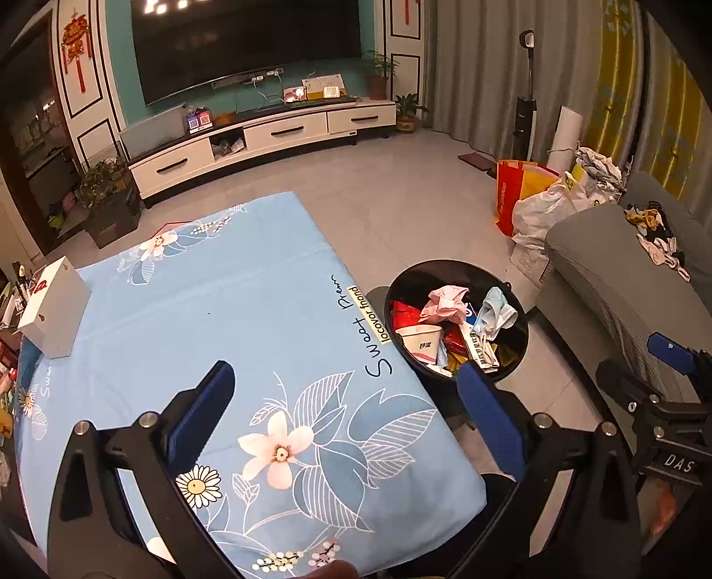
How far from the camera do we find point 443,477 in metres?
0.229

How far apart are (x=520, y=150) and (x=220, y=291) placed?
186.7 centimetres

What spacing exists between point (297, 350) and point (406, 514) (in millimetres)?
244

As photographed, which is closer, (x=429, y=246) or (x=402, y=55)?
(x=429, y=246)

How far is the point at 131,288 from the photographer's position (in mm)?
436

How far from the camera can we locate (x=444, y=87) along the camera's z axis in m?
1.897

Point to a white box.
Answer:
(53,307)

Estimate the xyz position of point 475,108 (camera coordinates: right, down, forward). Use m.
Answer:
(1.105, -1.493, 1.751)

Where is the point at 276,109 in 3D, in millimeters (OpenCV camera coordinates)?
(-482, -1242, 1594)

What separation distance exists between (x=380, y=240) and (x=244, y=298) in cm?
83.7

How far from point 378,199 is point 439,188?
1.336ft

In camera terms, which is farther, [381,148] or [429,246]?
[381,148]

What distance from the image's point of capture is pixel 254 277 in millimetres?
440

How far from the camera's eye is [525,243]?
0.898 meters

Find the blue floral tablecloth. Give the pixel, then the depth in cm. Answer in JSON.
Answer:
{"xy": [223, 312], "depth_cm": 39.3}

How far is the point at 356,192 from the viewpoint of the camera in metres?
1.444

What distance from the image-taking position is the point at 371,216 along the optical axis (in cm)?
127.7

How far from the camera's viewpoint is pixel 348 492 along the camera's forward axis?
0.745 feet
